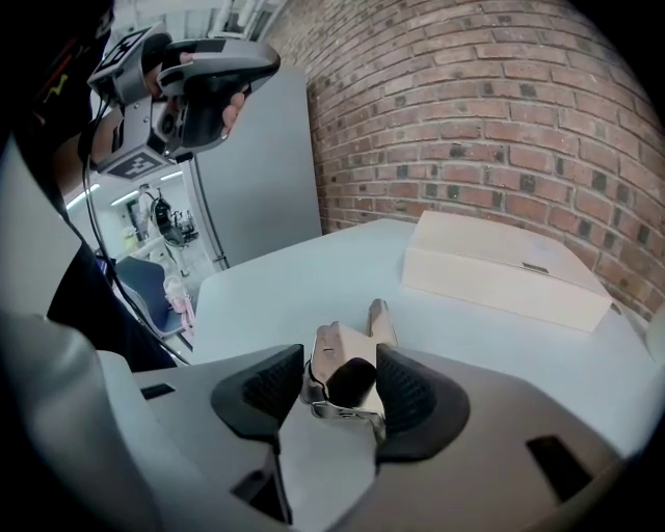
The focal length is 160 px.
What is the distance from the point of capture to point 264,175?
1.918ft

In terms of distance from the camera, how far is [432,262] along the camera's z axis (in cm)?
17.5

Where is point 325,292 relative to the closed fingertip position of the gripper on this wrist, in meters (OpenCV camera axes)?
(-0.007, -0.015, 0.114)

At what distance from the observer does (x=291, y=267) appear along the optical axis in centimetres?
29.5

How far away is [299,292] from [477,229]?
1.073ft

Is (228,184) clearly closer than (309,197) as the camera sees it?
Yes

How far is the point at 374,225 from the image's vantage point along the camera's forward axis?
510 millimetres

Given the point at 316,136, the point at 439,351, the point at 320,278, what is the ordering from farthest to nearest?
the point at 316,136 > the point at 320,278 > the point at 439,351

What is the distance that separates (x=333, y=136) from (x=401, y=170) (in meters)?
0.409

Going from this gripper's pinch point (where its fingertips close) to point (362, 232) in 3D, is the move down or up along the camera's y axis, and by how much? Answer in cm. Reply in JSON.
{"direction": "up", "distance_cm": 15.3}

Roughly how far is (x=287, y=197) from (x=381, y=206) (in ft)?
1.413

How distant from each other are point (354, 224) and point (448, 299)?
639 mm

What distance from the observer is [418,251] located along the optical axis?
18.0 cm

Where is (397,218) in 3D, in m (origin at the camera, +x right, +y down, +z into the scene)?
(0.236, -0.180, 0.560)

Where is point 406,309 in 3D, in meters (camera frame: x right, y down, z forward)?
(0.086, 0.052, 0.176)

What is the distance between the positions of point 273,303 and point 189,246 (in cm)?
347.7

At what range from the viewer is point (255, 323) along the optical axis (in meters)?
0.175

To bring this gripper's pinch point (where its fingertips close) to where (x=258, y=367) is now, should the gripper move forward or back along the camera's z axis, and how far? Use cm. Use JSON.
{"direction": "back", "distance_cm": 4.1}

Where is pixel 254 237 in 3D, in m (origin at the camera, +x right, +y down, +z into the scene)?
(-0.365, -0.129, 0.655)

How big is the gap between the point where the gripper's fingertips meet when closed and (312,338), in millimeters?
55

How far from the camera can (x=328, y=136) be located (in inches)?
25.30

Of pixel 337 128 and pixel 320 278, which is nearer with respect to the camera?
pixel 320 278

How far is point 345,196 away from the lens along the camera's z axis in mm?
734

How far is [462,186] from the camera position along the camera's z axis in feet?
1.113

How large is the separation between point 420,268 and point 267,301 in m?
0.213

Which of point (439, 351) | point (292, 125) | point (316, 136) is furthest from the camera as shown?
point (316, 136)

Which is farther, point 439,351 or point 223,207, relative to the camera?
point 223,207
